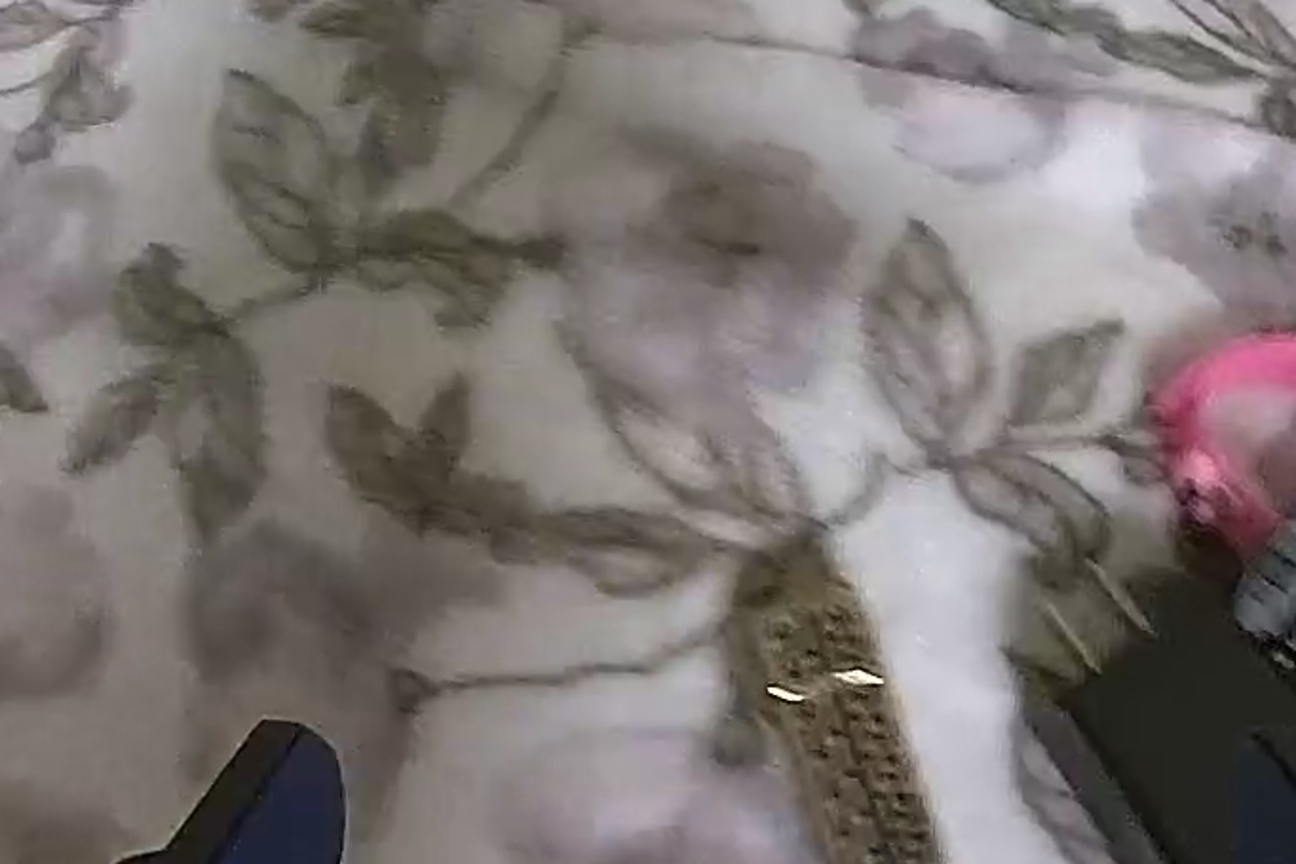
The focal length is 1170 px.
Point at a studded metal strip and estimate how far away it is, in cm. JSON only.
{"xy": [865, 804], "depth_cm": 19.3}
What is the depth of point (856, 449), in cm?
23.0
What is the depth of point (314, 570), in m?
0.21
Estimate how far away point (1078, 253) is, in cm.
25.1
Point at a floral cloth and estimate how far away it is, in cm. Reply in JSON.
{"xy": [209, 63], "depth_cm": 24.4}
